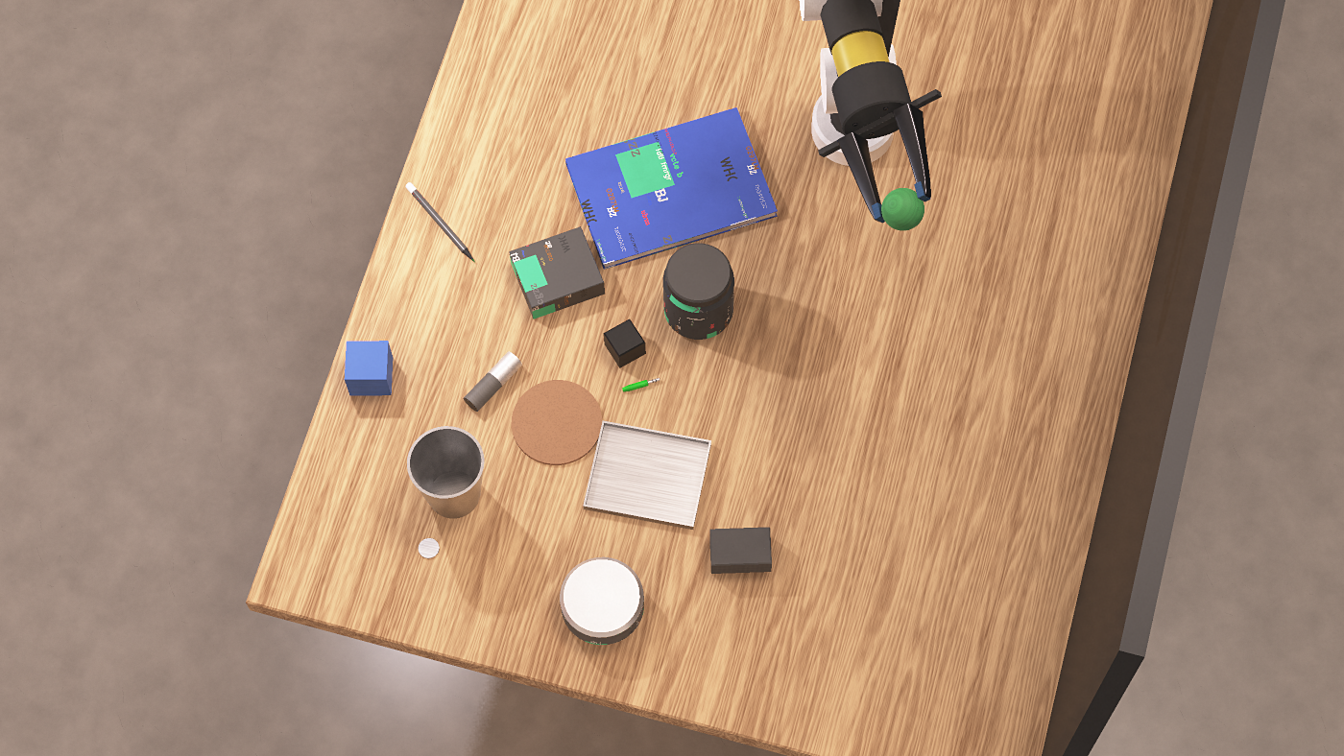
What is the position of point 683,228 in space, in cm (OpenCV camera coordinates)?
(1.2, -16.2, 267.5)

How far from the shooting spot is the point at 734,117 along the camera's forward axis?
272.7 centimetres

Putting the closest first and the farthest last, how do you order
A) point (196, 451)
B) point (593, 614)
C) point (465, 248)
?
1. point (593, 614)
2. point (465, 248)
3. point (196, 451)

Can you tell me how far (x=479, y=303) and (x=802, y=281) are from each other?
1.142 ft

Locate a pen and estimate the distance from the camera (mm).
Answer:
(439, 220), 2688 mm

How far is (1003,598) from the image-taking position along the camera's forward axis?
252.1 cm

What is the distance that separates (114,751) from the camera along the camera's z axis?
309.5 centimetres

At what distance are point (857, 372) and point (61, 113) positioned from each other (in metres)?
1.387

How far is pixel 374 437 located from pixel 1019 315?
2.289ft

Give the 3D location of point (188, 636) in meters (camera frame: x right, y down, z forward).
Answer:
(-0.617, 0.330, 3.152)

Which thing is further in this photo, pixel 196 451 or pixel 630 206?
pixel 196 451

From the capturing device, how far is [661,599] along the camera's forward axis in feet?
8.285

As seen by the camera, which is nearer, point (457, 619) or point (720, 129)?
point (457, 619)

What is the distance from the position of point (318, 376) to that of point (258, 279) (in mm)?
168

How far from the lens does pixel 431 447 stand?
2.524m

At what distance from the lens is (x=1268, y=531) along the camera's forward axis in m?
3.190

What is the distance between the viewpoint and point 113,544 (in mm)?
3202

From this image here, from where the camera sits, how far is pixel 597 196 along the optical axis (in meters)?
2.691

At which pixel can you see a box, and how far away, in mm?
(557, 272), 2636 mm
